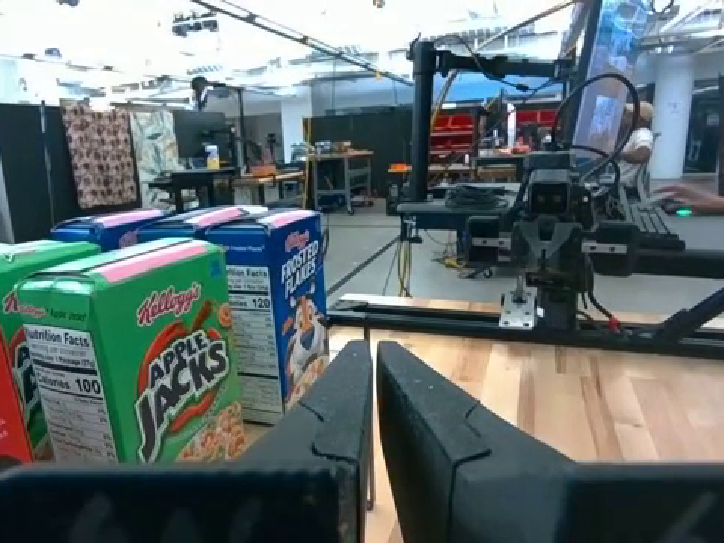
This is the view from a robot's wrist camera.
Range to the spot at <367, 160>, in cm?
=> Approx. 611.0 cm
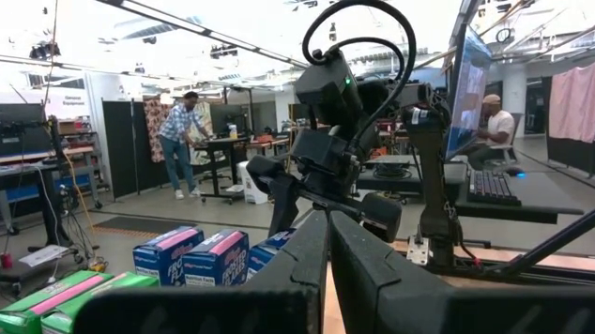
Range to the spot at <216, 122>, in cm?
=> Approx. 474.2 cm
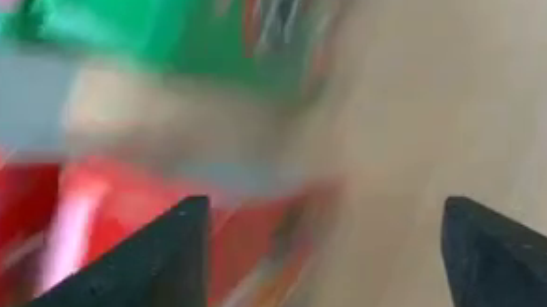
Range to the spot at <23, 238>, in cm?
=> Approx. 16.2 cm
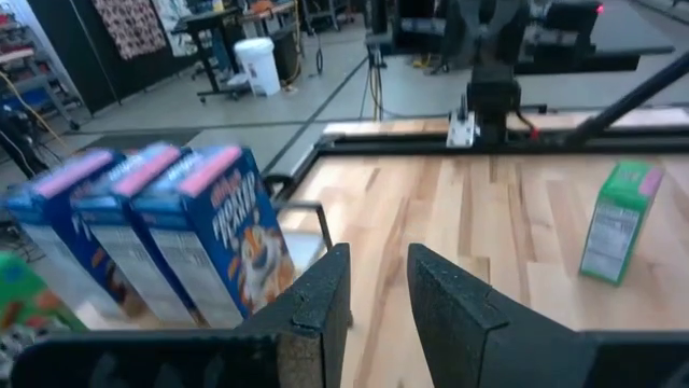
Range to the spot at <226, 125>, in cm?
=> Approx. 362.5 cm
